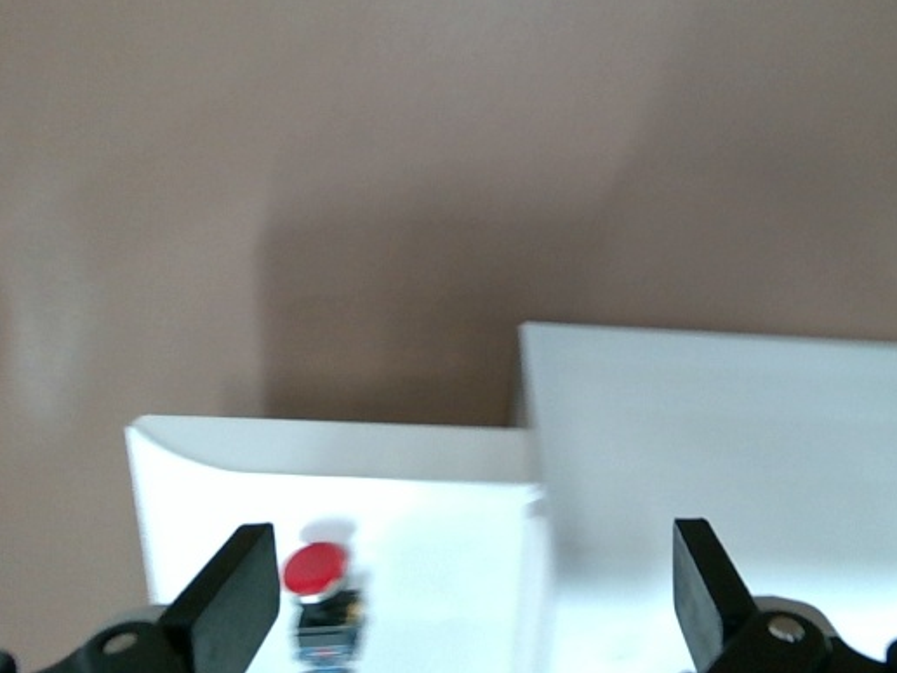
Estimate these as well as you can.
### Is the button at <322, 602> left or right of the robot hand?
left

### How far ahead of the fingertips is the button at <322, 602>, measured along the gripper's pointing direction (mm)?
222

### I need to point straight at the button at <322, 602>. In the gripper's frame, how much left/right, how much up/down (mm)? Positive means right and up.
-105, -156

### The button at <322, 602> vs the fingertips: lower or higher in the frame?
lower

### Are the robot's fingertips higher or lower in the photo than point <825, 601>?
higher

